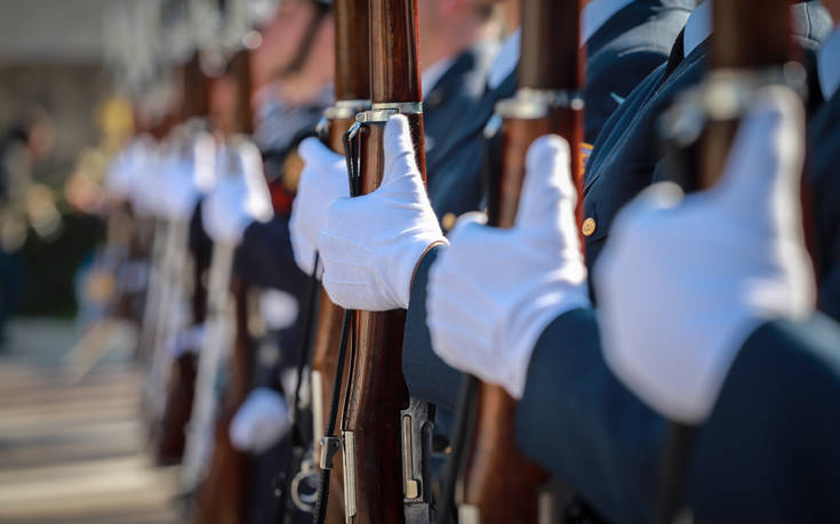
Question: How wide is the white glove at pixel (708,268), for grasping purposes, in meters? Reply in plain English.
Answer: Side to side, the width of the white glove at pixel (708,268) is about 0.108 m.

